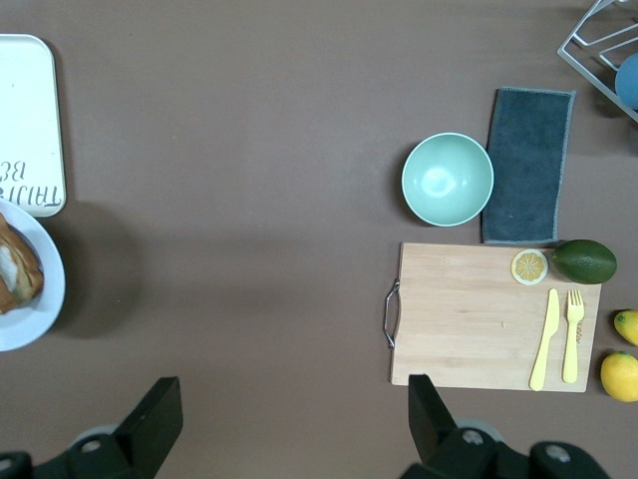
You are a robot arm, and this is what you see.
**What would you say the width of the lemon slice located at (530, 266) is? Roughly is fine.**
Best guess: 6 cm.

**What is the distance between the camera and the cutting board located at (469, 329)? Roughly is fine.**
62 cm from the camera.

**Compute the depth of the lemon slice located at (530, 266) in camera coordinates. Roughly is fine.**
I'd estimate 61 cm.

